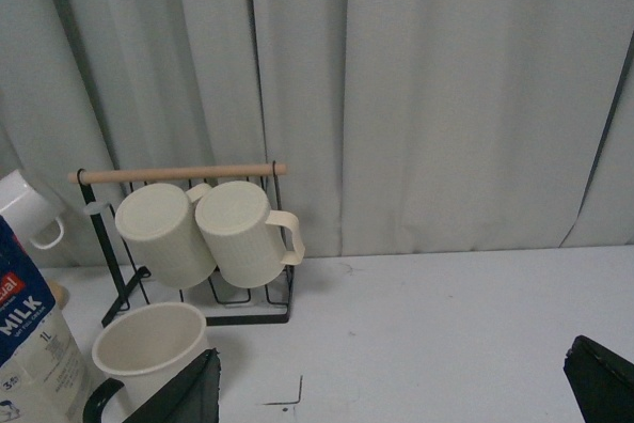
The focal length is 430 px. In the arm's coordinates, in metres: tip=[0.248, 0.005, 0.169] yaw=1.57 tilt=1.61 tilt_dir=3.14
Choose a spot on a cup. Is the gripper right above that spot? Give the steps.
Cup: at (149, 348)
Spot straight below the gripper: below the picture
Error right in the picture ≈ -0.208 m
Error up in the picture ≈ 0.254 m
Picture right, in the arm's axes = (cos(yaw), sin(yaw)) = (cos(1.57), sin(1.57)) = (0.001, 1.000)
Picture up, in the arm's axes = (-sin(yaw), cos(yaw)) = (-1.000, 0.001)
Move = error right * picture right + error up * picture up = -0.208 * (0.001, 1.000) + 0.254 * (-1.000, 0.001) = (-0.254, -0.208) m
Target = tip + move = (0.248, 0.005) + (-0.254, -0.208) = (-0.006, -0.203) m
Length of the move = sqrt((-0.254)^2 + (-0.208)^2) = 0.328 m
Lined up (within 0.02 m)? 0.328 >= 0.02, so no
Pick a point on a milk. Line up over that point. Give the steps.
Milk: at (33, 353)
Spot straight below the gripper: below the picture
Error right in the picture ≈ -0.258 m
Error up in the picture ≈ 0.182 m
Picture right, in the arm's axes = (cos(yaw), sin(yaw)) = (cos(1.57), sin(1.57)) = (0.001, 1.000)
Picture up, in the arm's axes = (-sin(yaw), cos(yaw)) = (-1.000, 0.001)
Move = error right * picture right + error up * picture up = -0.258 * (0.001, 1.000) + 0.182 * (-1.000, 0.001) = (-0.182, -0.258) m
Target = tip + move = (0.248, 0.005) + (-0.182, -0.258) = (0.066, -0.253) m
Length of the move = sqrt((-0.182)^2 + (-0.258)^2) = 0.316 m
Lined up before moving (within 0.02 m)? 0.316 >= 0.02, so no
